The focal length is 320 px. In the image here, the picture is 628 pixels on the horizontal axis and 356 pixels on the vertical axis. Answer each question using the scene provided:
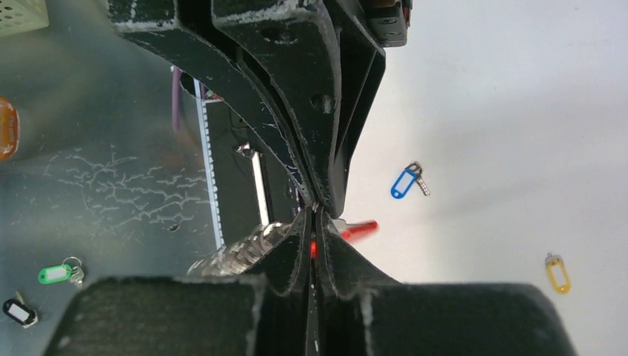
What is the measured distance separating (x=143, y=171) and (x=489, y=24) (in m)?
0.58

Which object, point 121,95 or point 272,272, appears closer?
point 272,272

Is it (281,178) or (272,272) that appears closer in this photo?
(272,272)

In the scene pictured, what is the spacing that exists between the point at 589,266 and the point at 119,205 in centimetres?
69.8

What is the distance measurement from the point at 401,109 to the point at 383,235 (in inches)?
7.57

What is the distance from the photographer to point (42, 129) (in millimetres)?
474

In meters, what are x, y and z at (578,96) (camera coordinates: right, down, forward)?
(0.409, -0.127, 0.492)

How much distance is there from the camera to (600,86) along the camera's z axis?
49.5 cm

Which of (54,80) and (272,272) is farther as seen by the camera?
(54,80)

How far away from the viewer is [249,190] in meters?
0.47

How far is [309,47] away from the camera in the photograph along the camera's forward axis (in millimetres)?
71

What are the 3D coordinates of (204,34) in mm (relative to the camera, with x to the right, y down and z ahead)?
(-26, -33, 73)

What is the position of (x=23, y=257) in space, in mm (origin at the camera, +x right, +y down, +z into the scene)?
(-423, 115, 456)

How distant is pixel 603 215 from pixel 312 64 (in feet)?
1.94

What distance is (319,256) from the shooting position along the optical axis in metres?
0.09

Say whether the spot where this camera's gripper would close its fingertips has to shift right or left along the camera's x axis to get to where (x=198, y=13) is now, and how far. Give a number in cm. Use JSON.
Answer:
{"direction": "left", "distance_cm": 2.5}

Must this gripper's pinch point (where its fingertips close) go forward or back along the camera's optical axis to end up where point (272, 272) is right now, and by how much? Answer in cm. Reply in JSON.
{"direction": "back", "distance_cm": 7.2}

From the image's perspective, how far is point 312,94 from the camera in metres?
0.09

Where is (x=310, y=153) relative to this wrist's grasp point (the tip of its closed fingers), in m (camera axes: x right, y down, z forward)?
(-0.001, -0.026, -0.029)

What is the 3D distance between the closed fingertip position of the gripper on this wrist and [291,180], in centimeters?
32.5

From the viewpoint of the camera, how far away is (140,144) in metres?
0.47

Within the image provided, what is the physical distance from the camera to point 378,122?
48.5cm

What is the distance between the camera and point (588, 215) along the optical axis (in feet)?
1.56

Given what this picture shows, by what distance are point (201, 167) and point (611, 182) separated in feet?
2.03

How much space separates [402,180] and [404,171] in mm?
14
